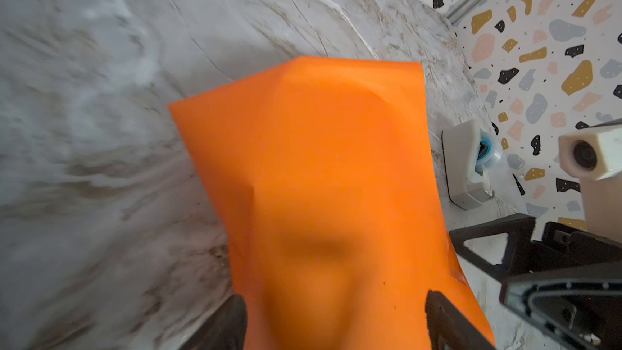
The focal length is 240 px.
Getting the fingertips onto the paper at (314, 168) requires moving 1.2 cm left, 3.4 cm up and 4.5 cm forward.
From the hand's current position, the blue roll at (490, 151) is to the right.
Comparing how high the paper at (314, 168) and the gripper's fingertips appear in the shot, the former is higher.
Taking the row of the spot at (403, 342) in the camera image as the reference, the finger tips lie above it.
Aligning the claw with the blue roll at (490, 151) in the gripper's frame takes 20.8 cm right and 4.1 cm down.
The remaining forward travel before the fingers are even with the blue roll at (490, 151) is 24.1 cm.
